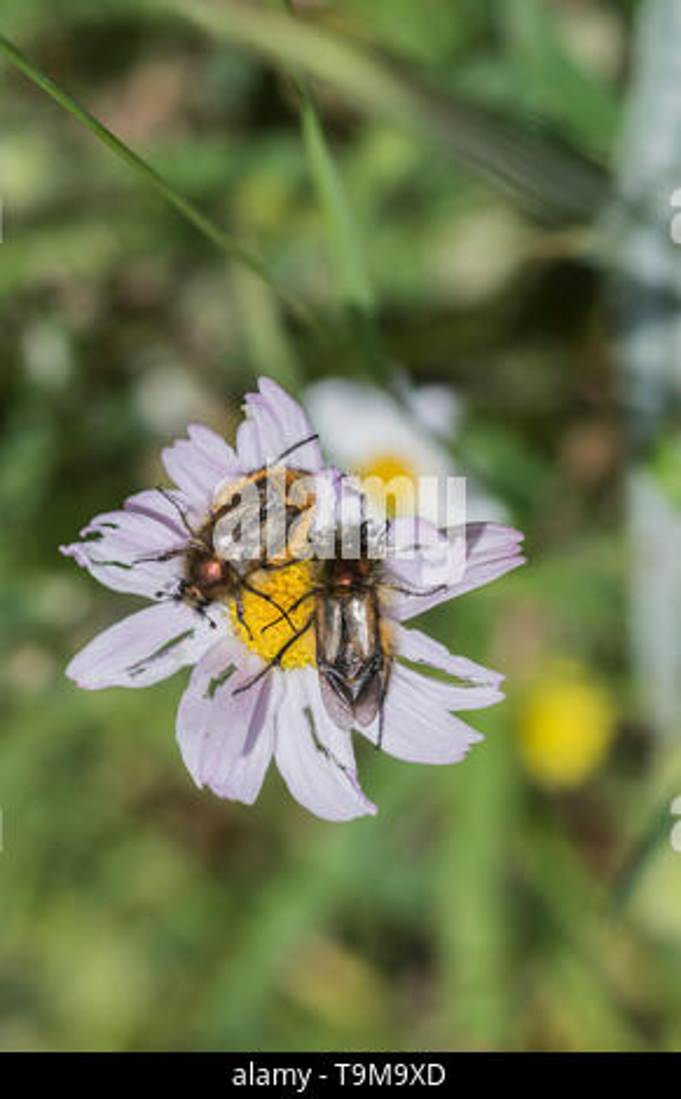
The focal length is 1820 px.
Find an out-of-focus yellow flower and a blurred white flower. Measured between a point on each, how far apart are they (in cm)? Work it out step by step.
Out-of-focus yellow flower: at (565, 728), depth ≈ 16.4 cm
Blurred white flower: at (399, 440), depth ≈ 15.6 cm
Offset in the image plane ≈ 3.0 cm
Depth offset = 16.4 - 15.6 = 0.8 cm
Total distance = sqrt(offset in the image plane^2 + depth offset^2) = sqrt(3.0^2 + 0.8^2) = 3.1 cm
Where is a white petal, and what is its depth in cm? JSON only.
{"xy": [228, 721], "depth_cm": 10.6}
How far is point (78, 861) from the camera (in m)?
0.174
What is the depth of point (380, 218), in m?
0.161
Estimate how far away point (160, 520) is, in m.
0.106
